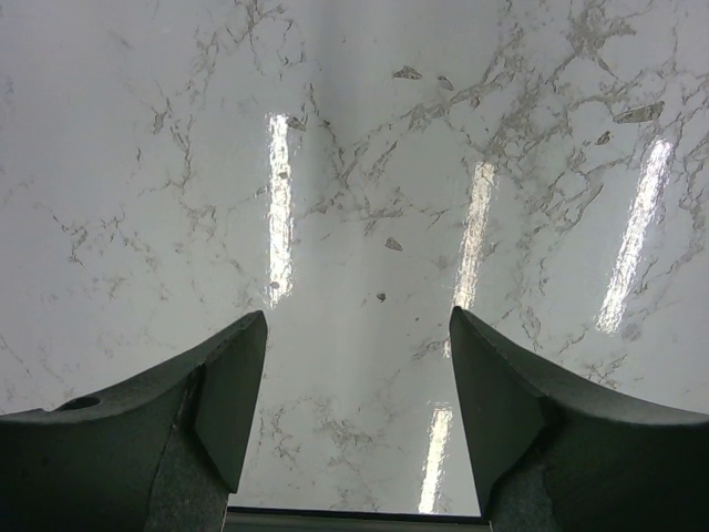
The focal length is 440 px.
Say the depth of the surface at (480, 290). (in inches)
10.4 in
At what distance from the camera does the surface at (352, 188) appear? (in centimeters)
24.1 cm
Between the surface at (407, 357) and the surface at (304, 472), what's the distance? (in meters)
0.121 m
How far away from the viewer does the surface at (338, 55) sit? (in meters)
0.217 m
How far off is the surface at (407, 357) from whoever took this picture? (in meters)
0.281 m
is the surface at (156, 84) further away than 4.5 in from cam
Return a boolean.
True
